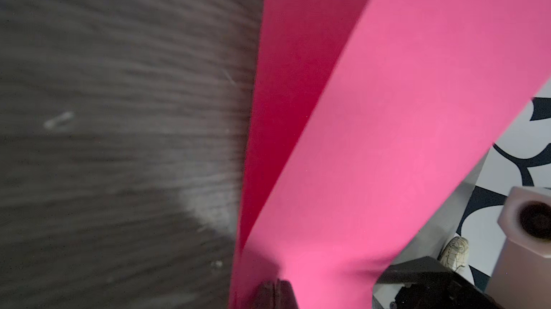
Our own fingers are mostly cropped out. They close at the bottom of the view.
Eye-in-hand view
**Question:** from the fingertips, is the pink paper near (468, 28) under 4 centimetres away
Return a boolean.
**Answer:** False

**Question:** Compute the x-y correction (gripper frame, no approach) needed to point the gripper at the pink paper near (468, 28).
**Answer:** Right: 5.0 centimetres and up: 8.9 centimetres

